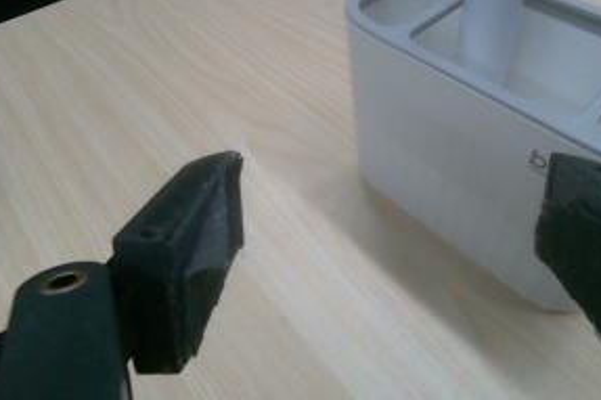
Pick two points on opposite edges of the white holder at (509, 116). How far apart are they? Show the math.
Real size ~ 12.9 cm
Endpoints: (428, 227), (590, 6)
Size in the image = sqrt((590 - 428)**2 + (227 - 6)**2) = 274 px
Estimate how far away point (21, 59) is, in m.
0.370
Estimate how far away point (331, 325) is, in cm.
21.8
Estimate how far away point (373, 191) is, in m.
0.270
